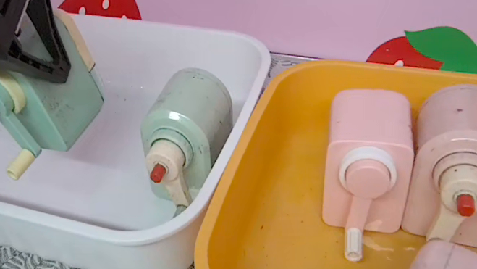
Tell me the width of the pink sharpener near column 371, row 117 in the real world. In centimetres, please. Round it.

about 5 cm

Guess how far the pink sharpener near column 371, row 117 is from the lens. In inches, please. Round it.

about 13 in

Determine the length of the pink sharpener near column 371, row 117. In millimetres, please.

about 110 mm

